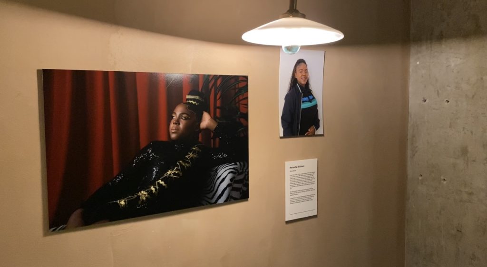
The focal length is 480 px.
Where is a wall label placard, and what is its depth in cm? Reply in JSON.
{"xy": [301, 188], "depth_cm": 238.2}
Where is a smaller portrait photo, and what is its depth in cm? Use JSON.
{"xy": [300, 93], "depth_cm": 234.5}
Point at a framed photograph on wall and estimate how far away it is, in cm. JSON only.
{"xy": [142, 144], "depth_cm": 196.2}
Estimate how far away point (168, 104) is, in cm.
200.3
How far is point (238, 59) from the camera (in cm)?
218.2
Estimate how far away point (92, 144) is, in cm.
187.0
